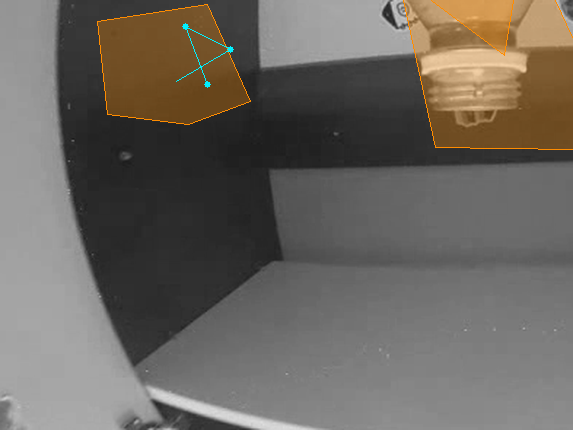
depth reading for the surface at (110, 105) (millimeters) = 302
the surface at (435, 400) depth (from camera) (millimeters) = 255
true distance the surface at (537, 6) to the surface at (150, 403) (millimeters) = 488
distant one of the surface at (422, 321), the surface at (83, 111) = surface at (422, 321)
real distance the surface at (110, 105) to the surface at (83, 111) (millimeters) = 27
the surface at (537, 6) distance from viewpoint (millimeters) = 330
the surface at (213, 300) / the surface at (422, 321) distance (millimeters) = 185
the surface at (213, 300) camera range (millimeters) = 426
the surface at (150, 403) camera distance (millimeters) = 315
